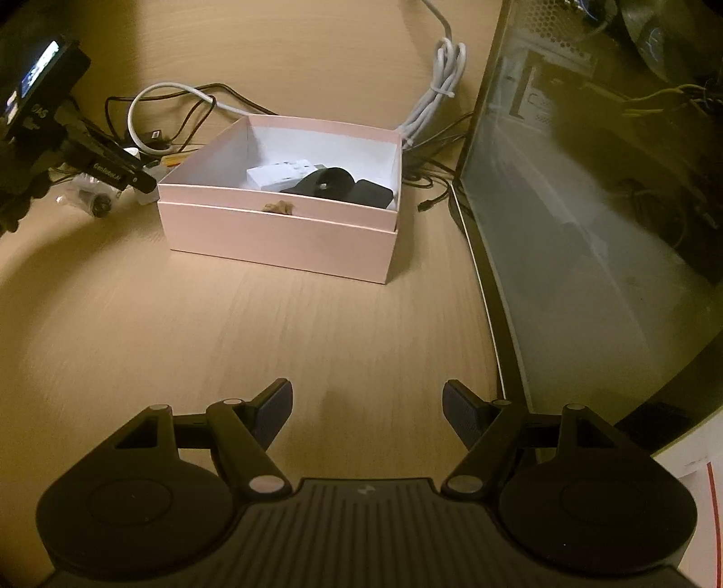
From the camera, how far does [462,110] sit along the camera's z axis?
37.7cm

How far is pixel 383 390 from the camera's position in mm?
220

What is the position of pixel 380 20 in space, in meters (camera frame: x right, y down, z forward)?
(0.018, -0.351, 0.305)

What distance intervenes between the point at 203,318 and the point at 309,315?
8.2 centimetres

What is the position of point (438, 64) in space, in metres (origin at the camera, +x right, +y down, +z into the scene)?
(0.082, -0.271, 0.302)

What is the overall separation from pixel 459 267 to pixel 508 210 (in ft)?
0.284

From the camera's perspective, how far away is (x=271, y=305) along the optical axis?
0.253m

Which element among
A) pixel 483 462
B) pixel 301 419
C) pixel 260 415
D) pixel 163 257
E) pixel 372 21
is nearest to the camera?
pixel 483 462

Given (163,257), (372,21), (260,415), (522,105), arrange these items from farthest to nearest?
(372,21) → (163,257) → (522,105) → (260,415)

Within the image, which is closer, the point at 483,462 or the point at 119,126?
the point at 483,462

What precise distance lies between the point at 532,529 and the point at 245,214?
25.4 centimetres

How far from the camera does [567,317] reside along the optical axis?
15.9cm

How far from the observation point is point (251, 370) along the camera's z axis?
0.214m

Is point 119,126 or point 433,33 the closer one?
point 433,33

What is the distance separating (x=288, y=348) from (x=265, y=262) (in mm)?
85

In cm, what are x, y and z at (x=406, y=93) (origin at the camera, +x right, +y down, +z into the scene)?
(5.3, -27.8, 37.6)

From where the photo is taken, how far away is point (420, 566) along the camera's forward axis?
0.037 m

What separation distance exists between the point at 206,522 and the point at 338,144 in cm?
41.0

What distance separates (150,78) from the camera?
0.347m

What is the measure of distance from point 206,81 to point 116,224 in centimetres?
24.4

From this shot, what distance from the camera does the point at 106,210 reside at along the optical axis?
11.62 inches

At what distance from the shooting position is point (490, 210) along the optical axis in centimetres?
27.8

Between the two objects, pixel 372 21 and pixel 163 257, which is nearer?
pixel 163 257
